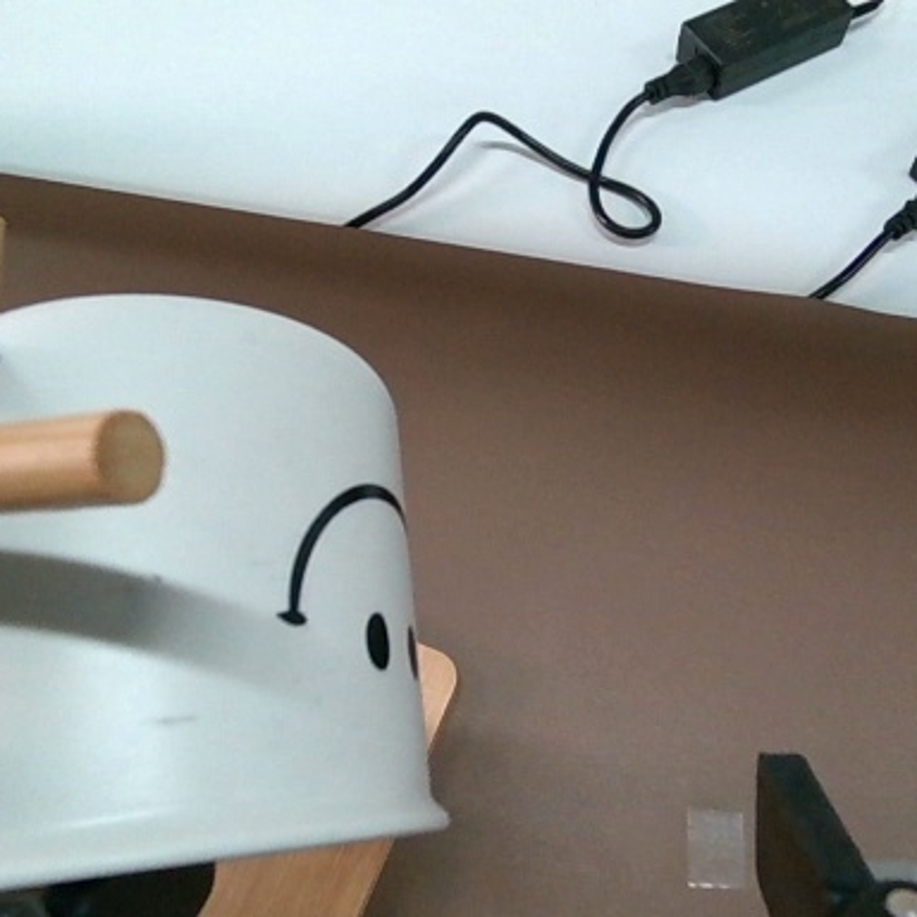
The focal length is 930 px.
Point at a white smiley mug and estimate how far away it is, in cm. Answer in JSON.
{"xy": [170, 681], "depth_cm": 12.2}
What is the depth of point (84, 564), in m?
0.12
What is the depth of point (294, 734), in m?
0.13
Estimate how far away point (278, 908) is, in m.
0.36
